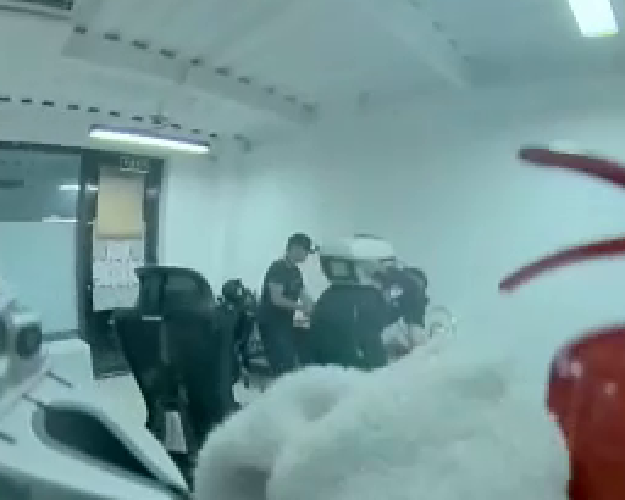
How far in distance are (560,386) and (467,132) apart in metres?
2.906

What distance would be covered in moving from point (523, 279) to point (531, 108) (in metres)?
2.738

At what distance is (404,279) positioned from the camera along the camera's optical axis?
80.05 inches

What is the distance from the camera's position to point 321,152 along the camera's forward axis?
383.9 centimetres

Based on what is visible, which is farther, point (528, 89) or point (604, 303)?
point (528, 89)

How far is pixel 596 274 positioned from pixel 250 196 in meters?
3.802

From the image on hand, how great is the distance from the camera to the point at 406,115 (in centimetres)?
314.1

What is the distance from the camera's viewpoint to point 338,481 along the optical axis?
0.061m

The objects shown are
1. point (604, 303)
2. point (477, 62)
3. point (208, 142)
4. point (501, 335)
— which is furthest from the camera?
point (208, 142)

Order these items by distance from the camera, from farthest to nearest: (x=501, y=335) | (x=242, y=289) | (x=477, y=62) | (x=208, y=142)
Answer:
(x=208, y=142)
(x=242, y=289)
(x=477, y=62)
(x=501, y=335)

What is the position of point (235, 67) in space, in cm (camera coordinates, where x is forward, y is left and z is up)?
(342.1, 71.6, 157.0)

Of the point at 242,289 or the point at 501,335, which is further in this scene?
the point at 242,289

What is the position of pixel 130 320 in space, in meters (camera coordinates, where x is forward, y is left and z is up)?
(1.382, 0.663, -0.216)

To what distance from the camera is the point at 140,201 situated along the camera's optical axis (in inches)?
190.85

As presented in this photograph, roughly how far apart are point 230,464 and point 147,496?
11.2cm

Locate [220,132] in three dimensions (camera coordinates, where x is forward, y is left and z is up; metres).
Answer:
(4.898, 1.128, 1.417)

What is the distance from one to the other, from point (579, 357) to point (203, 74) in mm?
3840

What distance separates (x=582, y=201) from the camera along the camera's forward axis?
1.945 m

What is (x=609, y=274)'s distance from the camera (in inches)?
68.80

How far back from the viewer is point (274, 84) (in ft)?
12.041

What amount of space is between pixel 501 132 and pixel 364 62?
4.090 feet

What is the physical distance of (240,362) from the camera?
11.224 feet

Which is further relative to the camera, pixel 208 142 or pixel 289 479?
pixel 208 142
